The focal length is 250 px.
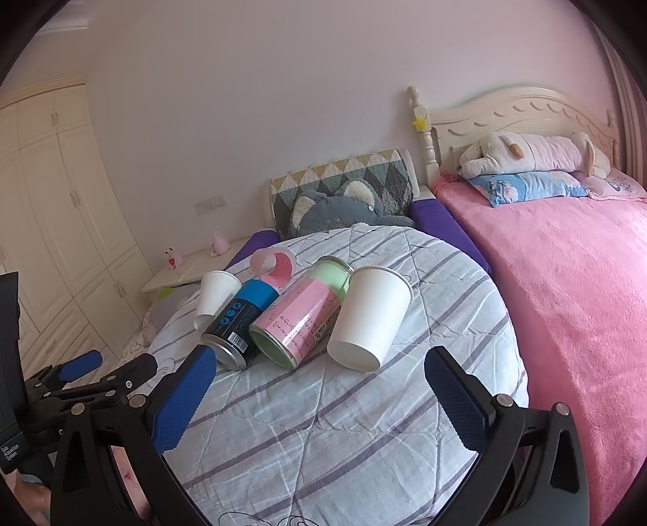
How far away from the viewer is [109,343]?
1353 mm

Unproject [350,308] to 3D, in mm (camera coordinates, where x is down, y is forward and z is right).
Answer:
(29, 232, 29)

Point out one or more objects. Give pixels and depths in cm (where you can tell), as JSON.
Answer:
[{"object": "pink plastic cup", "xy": [273, 265], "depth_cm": 41.2}, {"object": "blue-and-black can", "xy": [237, 322], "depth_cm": 27.3}, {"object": "pink-and-green canister", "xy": [301, 318], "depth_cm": 25.1}, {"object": "pink bedspread", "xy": [574, 283]}]

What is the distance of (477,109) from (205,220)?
1.76 meters

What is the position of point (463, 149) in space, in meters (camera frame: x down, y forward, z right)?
(-0.645, 0.986, 0.727)

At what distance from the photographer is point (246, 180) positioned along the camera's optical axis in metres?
1.33

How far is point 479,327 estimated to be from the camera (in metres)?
0.22

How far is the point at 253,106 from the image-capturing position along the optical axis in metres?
1.08

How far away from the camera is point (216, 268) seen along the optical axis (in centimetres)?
128.0

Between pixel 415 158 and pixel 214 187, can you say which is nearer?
pixel 415 158

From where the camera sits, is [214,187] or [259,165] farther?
[214,187]

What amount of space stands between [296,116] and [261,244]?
70.1 cm

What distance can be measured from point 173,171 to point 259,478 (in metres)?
1.74

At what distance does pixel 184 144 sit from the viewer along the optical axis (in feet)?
4.08

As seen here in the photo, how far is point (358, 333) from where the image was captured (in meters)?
0.21

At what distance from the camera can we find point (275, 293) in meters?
0.33

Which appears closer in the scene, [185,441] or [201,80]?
[185,441]

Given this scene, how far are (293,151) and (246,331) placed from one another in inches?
46.62
